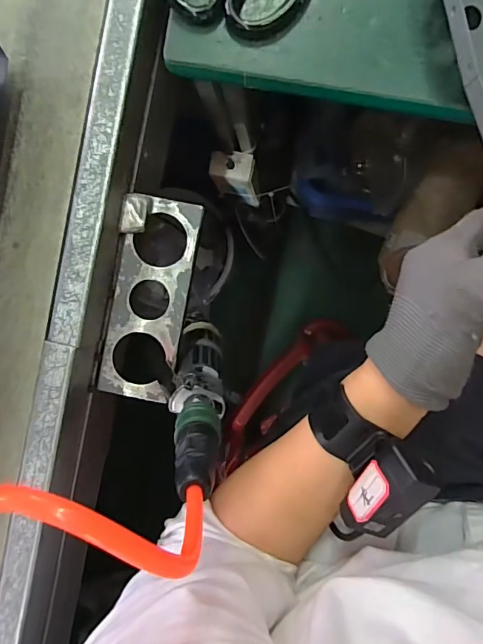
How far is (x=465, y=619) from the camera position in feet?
0.75

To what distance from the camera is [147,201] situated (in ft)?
1.10

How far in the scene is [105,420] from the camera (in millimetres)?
405

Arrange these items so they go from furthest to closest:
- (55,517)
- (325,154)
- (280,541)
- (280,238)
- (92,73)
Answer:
(280,238) → (325,154) → (280,541) → (92,73) → (55,517)

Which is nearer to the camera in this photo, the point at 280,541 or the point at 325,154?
the point at 280,541

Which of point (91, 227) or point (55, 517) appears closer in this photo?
point (55, 517)

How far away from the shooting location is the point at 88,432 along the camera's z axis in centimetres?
37.4

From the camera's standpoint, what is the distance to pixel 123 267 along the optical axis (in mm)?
346

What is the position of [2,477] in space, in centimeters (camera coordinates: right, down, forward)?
(-17.3, 11.2, 33.0)

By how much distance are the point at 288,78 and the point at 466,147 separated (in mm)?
387

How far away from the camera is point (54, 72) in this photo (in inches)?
12.11

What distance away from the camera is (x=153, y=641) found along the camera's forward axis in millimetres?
200

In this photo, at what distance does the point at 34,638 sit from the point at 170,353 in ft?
0.77

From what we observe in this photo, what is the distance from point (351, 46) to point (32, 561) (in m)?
0.41

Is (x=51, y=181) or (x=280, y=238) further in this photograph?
(x=280, y=238)

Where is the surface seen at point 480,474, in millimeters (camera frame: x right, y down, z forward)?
(191, 122, 364)

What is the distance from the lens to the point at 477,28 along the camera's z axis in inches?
9.86

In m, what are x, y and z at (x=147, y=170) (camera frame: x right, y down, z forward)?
(-0.075, -0.121, 0.366)

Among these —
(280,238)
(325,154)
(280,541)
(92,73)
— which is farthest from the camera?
(280,238)

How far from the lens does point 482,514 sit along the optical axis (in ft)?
1.13

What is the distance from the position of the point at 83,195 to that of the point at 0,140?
0.229 ft

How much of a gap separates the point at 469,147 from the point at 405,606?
1.757ft

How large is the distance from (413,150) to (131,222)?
412mm
